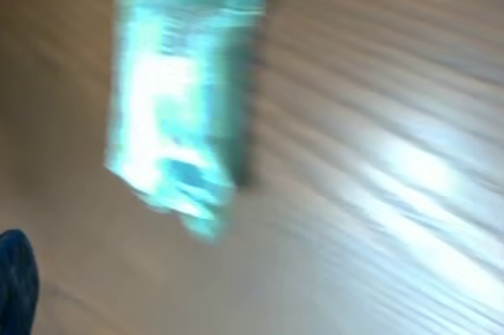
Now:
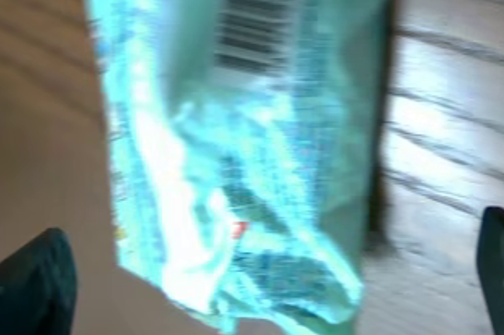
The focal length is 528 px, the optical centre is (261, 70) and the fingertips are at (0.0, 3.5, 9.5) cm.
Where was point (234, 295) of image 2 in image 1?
[164, 185]
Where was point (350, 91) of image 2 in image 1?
[217, 74]
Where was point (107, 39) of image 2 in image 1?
[126, 43]
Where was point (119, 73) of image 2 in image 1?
[124, 59]
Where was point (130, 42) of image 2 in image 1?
[134, 44]
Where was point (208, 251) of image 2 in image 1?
[152, 156]
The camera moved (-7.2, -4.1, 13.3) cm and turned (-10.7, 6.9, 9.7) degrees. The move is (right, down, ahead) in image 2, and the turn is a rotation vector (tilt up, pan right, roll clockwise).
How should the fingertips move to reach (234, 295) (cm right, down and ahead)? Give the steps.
Match in image 1: (164, 185)
Lens distortion: small
Without the rotation = (164, 185) rotated by (10.7, -6.9, -9.7) degrees = (113, 107)
Parallax in y = 107 − 295 = -188 px
Pixels from centre = 107 − 70 = 37 px
Depth = (focal length × move down − pixels from centre × move ahead) ÷ parallax = (528 × (-4.1) − 37 × 13.3) ÷ (-188) = (-2164.8 − 492.1) ÷ (-188) = -2656.9 ÷ (-188) = 14.1 cm
Right of the camera = (x − centre x) × depth ÷ focal length = (234 − 261) × 14.1 ÷ 528 = -0.7 cm
Down from the camera = (y − centre y) × depth ÷ focal length = (295 − 70) × 14.1 ÷ 528 = 6.0 cm
From the fingertips = (right, down, depth) − fingertips = (-0.7, 6.0, 14.1) − (0.0, 3.5, 9.5) = (-0.7, 2.5, 4.6) cm
Between the fingers? no
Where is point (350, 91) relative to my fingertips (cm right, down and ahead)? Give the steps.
Match in image 1: (217, 74)
Lens distortion: small
Without the rotation = (217, 74) rotated by (10.7, -6.9, -9.7) degrees = (144, -13)
Parallax in x = 144 − 350 = -206 px
Pixels from centre = 144 − 261 = -117 px
Depth = (focal length × move right − pixels from centre × move ahead) ÷ parallax = (528 × (-7.2) − (-117) × 13.3) ÷ (-206) = (-3801.6 − (-1556.1)) ÷ (-206) = -2245.5 ÷ (-206) = 10.9 cm
Right of the camera = (x − centre x) × depth ÷ focal length = (350 − 261) × 10.9 ÷ 528 = 1.8 cm
Down from the camera = (y − centre y) × depth ÷ focal length = (91 − 70) × 10.9 ÷ 528 = 0.4 cm
From the fingertips = (right, down, depth) − fingertips = (1.8, 0.4, 10.9) − (0.0, 3.5, 9.5) = (1.8, -3.1, 1.4) cm
Between the fingers? no
